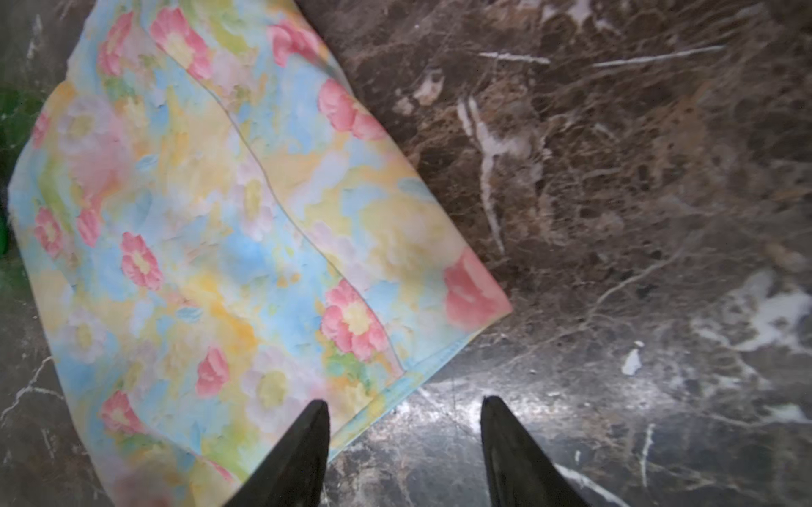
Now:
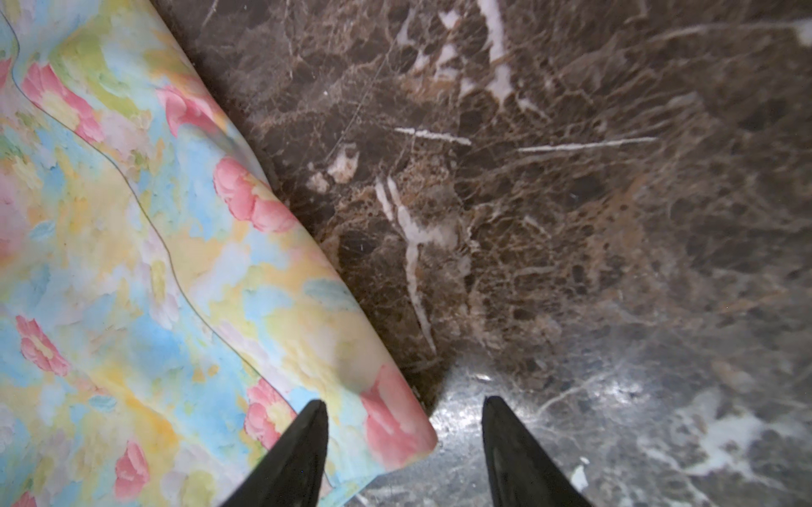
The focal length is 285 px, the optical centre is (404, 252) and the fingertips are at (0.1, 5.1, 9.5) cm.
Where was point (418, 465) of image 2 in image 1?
[480, 355]
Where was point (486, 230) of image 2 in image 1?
[559, 138]
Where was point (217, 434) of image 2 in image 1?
[295, 335]
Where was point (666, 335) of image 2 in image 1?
[723, 223]
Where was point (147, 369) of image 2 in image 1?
[236, 277]
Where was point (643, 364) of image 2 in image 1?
[700, 251]
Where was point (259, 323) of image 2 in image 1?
[354, 217]
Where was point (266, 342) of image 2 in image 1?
[357, 236]
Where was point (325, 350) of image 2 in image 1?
[417, 233]
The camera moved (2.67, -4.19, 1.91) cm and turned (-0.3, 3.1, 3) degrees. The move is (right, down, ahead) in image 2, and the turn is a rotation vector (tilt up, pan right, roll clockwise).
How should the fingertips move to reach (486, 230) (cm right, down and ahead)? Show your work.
In image 1: (559, 138)
Lens distortion: small
Without the rotation = (559, 138) rotated by (0.3, -3.1, -3) degrees = (534, 132)
Parallax in y = 132 − 230 = -98 px
Pixels from centre = 132 − 252 = -120 px
Depth = (focal length × move down − pixels from centre × move ahead) ÷ parallax = (285 × (-4.19) − (-120) × 1.91) ÷ (-98) = (-1194.15 − (-229.2)) ÷ (-98) = -964.95 ÷ (-98) = 9.8 cm
Right of the camera = (x − centre x) × depth ÷ focal length = (486 − 404) × 9.8 ÷ 285 = 2.8 cm
Down from the camera = (y − centre y) × depth ÷ focal length = (230 − 252) × 9.8 ÷ 285 = -0.8 cm
From the fingertips = (right, down, depth) − fingertips = (2.8, -0.8, 9.8) − (0.1, 5.1, 9.5) = (2.7, -5.9, 0.3) cm
If I closed now, would that point be between the fingertips? no
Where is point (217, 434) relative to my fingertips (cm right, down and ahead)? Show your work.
In image 1: (295, 335)
Lens distortion: small
Without the rotation = (295, 335) rotated by (0.3, -3.1, -3) degrees = (282, 341)
Parallax in y = 341 − 434 = -93 px
Pixels from centre = 341 − 252 = 89 px
Depth = (focal length × move down − pixels from centre × move ahead) ÷ parallax = (285 × (-4.19) − 89 × 1.91) ÷ (-93) = (-1194.15 − 169.99) ÷ (-93) = -1364.14 ÷ (-93) = 14.7 cm
Right of the camera ≈ -9.7 cm
Down from the camera ≈ 8.9 cm
From the fingertips = (right, down, depth) − fingertips = (-9.7, 8.9, 14.7) − (0.1, 5.1, 9.5) = (-9.8, 3.8, 5.2) cm
If I closed now, would that point be between the fingertips? no
